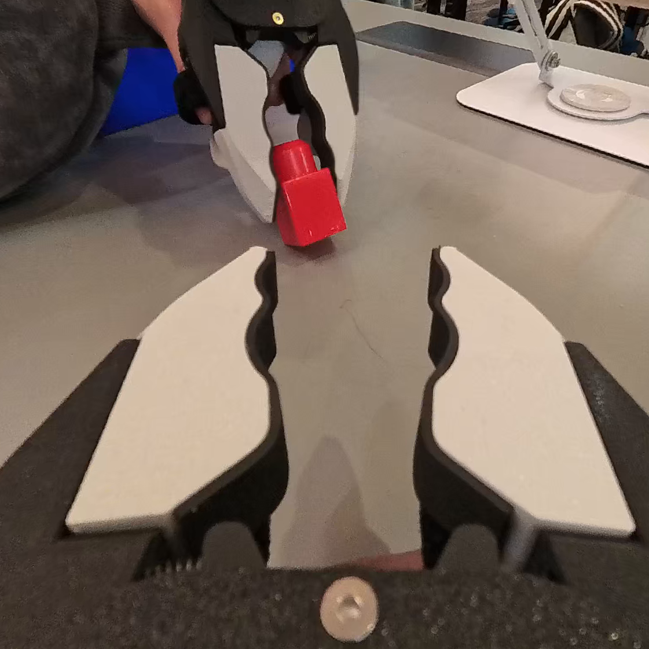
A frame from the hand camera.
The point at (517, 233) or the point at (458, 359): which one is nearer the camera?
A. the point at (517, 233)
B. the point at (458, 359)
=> B
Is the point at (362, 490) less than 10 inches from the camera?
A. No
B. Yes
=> B
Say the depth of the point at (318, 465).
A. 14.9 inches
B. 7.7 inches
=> B
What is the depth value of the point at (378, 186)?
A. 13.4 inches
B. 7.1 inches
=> A
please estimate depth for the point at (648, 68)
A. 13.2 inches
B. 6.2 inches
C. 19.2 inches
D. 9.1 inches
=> C
